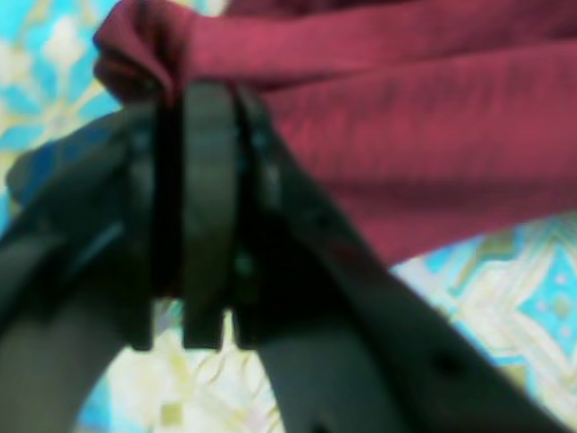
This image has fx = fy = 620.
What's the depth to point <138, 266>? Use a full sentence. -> Measured from the camera, point <138, 266> is 9.2 cm away.
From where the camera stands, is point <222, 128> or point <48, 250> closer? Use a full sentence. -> From the camera's viewpoint, the closer of point <222, 128> and point <48, 250> is point <48, 250>.
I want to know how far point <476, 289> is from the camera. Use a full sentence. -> Point <476, 289> appears at a camera distance of 24.0 cm.
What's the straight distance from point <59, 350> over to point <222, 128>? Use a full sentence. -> The distance of point <59, 350> from point <222, 128> is about 4.2 cm.
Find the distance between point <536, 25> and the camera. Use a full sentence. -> The camera is separated from point <536, 25> by 24.8 cm.
